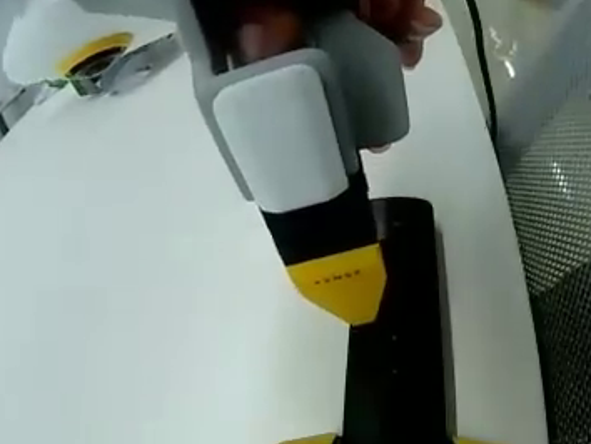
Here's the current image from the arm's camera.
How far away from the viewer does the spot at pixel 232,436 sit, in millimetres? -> 129 millimetres
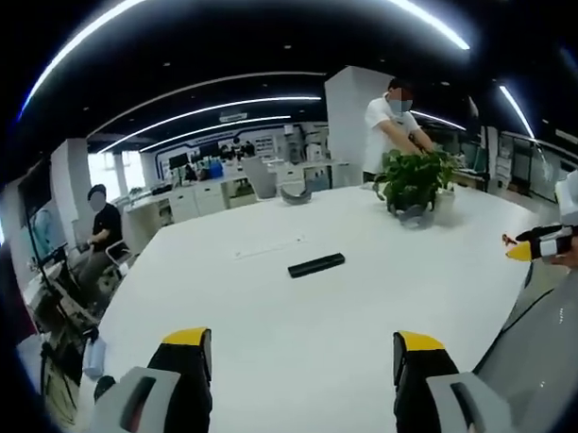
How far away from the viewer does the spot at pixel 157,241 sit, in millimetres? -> 822 millimetres
